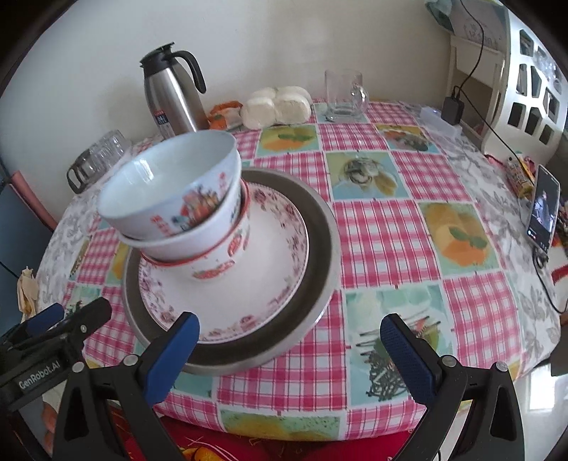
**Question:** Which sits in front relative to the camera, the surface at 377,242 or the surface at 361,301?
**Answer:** the surface at 361,301

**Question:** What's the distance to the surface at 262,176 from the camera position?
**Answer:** 9.8 inches

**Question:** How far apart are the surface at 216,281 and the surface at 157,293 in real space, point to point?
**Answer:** 2.7 inches

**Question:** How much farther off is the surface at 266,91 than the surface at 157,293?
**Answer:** 8.3 inches

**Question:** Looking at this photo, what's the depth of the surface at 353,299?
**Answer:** 8.4 inches

